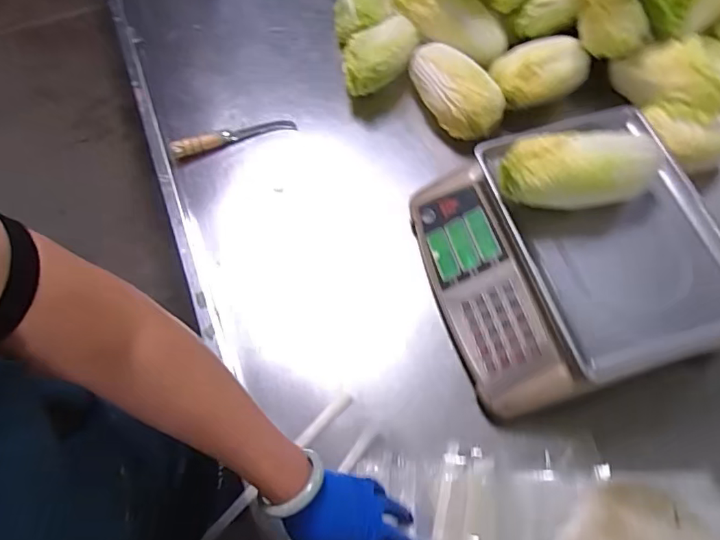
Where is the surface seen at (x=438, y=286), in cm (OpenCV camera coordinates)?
(10.0, 2.1, 66.3)

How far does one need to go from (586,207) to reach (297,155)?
0.423 m

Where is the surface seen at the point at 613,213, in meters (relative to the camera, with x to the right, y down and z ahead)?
(0.296, -0.066, 0.605)

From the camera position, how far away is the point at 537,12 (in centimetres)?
77.7

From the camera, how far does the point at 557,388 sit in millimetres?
583

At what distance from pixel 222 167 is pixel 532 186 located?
47.1cm

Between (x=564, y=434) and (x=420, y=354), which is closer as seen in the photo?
(x=564, y=434)

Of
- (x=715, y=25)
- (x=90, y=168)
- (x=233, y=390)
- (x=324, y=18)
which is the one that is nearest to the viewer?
(x=233, y=390)

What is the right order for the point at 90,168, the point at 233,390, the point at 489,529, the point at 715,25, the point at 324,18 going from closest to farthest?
the point at 233,390, the point at 489,529, the point at 715,25, the point at 324,18, the point at 90,168

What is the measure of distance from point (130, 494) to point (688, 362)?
2.038ft

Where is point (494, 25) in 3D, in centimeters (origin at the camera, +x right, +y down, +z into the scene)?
(21.3, -38.7, 82.0)

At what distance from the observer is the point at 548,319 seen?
59.4 centimetres

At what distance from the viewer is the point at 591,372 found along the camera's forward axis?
1.735 feet

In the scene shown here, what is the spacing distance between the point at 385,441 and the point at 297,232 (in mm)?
319

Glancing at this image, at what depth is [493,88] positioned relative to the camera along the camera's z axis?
0.724 meters

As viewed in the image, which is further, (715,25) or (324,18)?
(324,18)

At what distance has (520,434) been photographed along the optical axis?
0.596 m

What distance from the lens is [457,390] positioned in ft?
2.065

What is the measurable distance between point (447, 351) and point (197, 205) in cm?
42.7

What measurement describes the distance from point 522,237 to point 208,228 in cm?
44.1

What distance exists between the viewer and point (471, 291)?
63.5 centimetres

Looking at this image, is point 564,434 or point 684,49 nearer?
point 564,434

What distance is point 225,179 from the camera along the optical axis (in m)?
0.798
